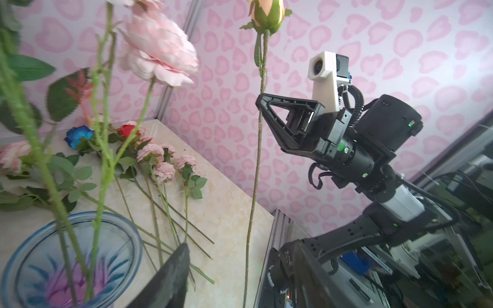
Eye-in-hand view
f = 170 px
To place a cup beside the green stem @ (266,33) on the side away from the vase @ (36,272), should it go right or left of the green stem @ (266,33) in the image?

right

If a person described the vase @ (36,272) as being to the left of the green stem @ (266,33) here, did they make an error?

no

